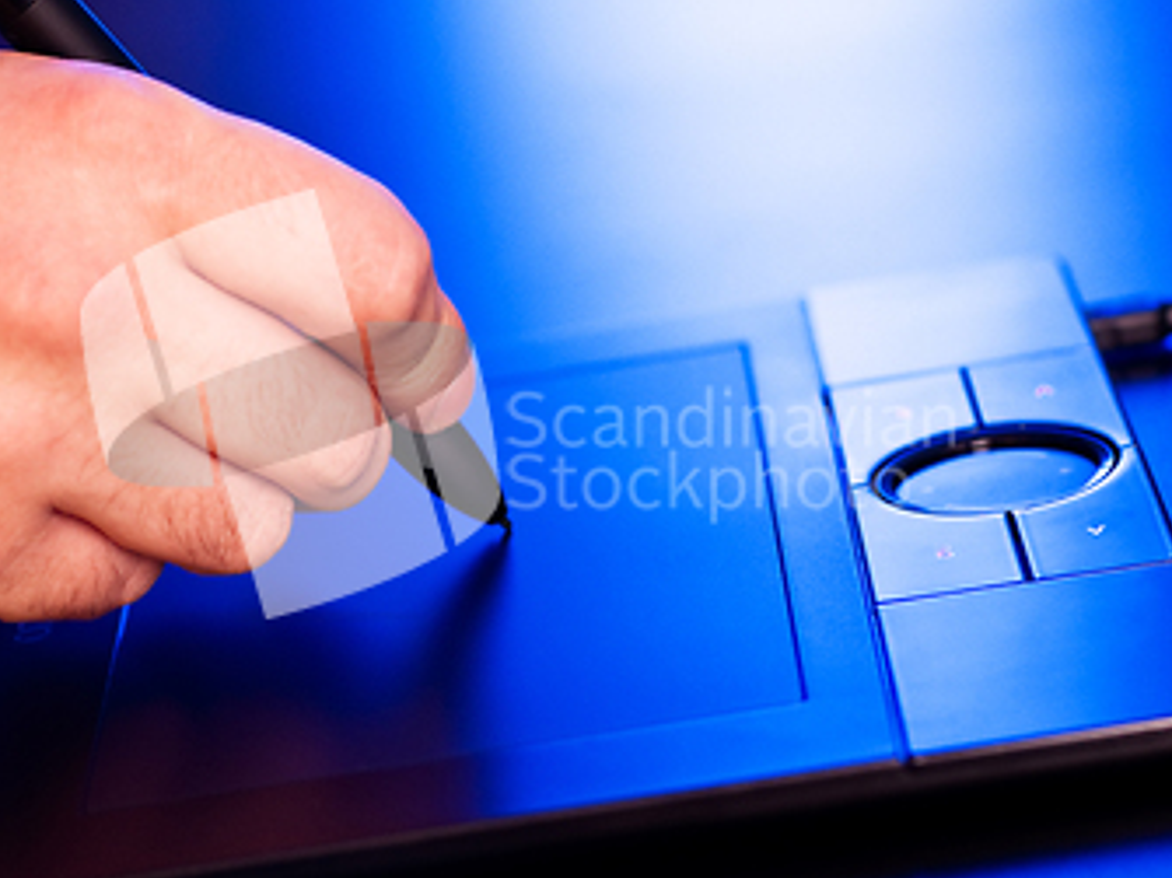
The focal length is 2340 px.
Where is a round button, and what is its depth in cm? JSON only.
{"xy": [995, 470], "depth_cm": 37.0}
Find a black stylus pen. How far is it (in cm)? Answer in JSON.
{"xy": [78, 33], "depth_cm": 35.8}
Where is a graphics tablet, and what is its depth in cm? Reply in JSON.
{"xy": [603, 627], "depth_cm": 34.5}
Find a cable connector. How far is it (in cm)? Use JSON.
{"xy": [1149, 320], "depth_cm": 41.6}
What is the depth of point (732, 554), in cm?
35.6
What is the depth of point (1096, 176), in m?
0.486
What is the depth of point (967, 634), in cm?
32.6
